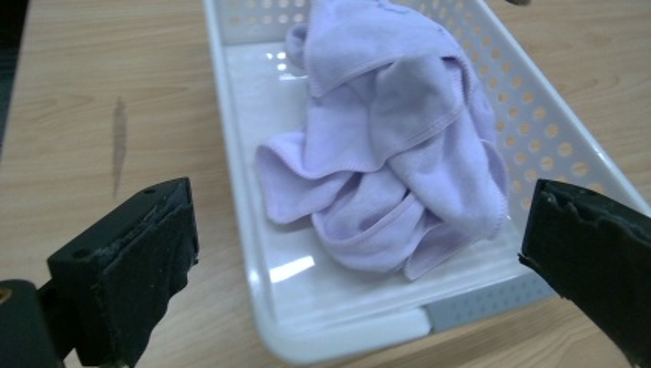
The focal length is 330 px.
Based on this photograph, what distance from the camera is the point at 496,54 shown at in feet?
0.830

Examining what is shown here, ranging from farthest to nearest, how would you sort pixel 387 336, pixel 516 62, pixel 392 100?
pixel 516 62 > pixel 392 100 > pixel 387 336

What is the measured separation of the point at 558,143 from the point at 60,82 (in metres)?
0.373

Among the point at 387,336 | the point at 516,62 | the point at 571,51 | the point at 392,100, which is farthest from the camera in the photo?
the point at 571,51

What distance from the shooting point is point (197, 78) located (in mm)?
287

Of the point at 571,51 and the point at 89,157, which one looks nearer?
the point at 89,157

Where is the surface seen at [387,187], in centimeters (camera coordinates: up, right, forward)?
(-0.2, 3.8, 20.5)

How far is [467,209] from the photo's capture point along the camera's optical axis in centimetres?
19.4

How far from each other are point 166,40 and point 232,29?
6.3 centimetres

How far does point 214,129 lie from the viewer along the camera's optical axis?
0.261 metres

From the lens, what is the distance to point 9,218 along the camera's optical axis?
0.206m

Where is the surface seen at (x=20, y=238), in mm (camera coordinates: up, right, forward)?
(-33, -185, 201)

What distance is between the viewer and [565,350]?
8.41 inches

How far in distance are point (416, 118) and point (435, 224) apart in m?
0.065

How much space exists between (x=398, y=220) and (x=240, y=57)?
214 mm

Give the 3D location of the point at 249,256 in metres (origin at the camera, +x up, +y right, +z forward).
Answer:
(-0.029, -0.031, 0.134)

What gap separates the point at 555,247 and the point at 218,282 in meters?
0.179

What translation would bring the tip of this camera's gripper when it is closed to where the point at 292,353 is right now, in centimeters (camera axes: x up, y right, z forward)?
(-5.9, -2.2, 0.7)

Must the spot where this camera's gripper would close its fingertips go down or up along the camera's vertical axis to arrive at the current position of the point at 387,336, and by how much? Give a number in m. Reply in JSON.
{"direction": "down", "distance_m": 0.056}

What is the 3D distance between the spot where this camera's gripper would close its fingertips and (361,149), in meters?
0.118

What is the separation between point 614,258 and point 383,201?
0.453 ft

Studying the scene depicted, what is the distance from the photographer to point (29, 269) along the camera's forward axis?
19.3 cm

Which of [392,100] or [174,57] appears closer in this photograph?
[392,100]

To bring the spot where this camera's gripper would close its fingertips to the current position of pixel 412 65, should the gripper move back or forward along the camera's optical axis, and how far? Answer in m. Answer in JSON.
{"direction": "forward", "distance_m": 0.075}

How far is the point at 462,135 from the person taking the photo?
20.2 cm

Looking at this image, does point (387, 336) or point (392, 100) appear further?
point (392, 100)

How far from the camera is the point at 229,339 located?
0.189 meters
